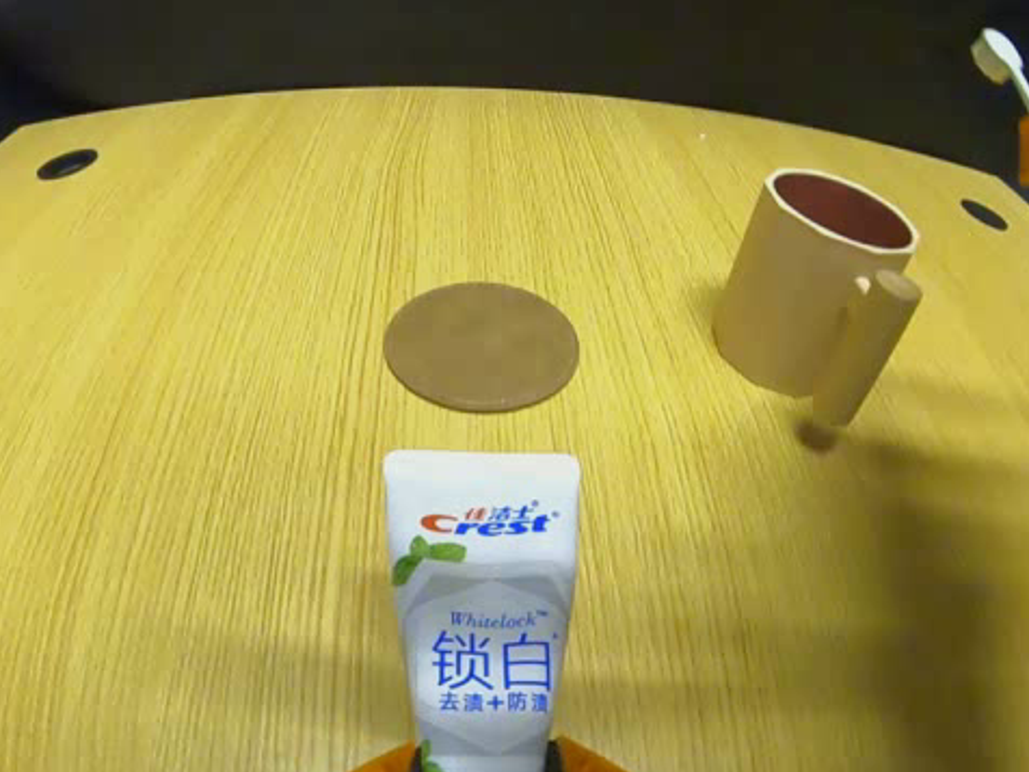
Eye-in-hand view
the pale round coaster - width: 9cm
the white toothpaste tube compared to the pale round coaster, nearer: the white toothpaste tube
